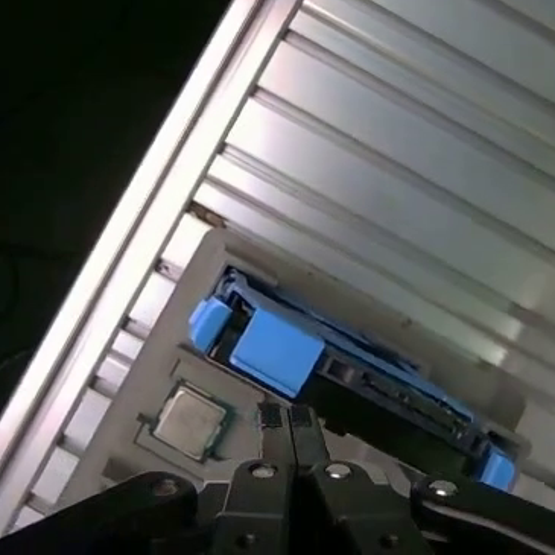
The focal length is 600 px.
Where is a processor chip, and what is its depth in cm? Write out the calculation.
Position in the image: (189, 424)
Edge pixels: (162, 406), (218, 438)
Size in the image = sqrt((218 - 162)^2 + (438 - 406)^2) = 64 px
Physical size: about 3.6 cm
Distance = focal length * physical size / size in the image = 600 * 3.6 / 64 = 33.8 cm
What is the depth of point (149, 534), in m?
0.10
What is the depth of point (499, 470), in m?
0.20
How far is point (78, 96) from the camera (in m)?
1.20
